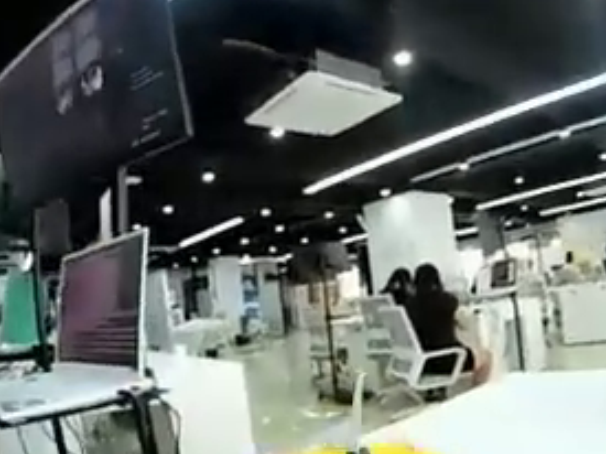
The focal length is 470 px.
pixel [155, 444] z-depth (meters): 0.785
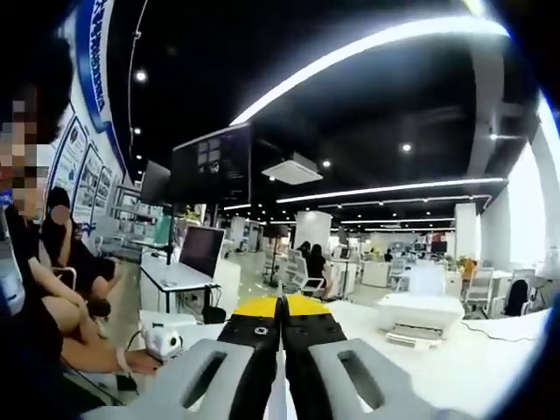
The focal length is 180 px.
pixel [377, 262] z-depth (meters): 4.832
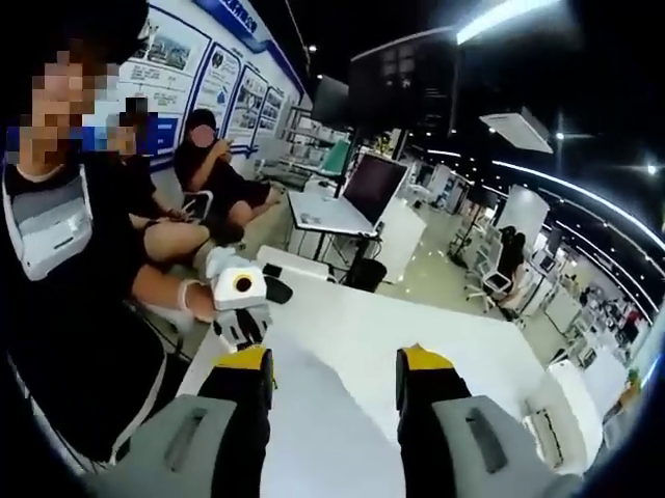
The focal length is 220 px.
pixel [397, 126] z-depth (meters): 0.613
